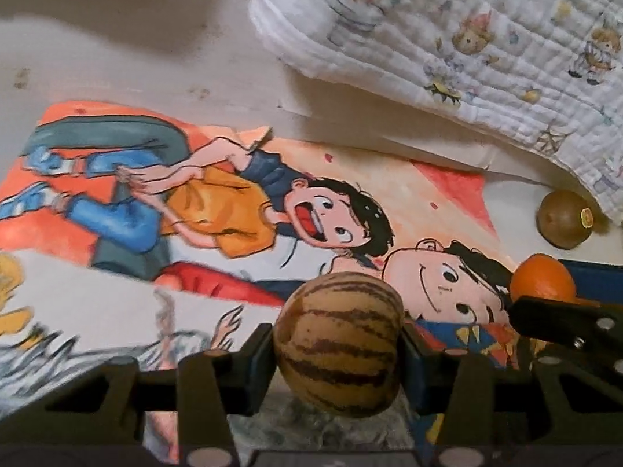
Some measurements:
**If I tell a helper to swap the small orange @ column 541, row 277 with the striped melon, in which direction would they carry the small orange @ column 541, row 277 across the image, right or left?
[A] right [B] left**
[B]

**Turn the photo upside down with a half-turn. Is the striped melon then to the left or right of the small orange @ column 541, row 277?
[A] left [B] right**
[B]

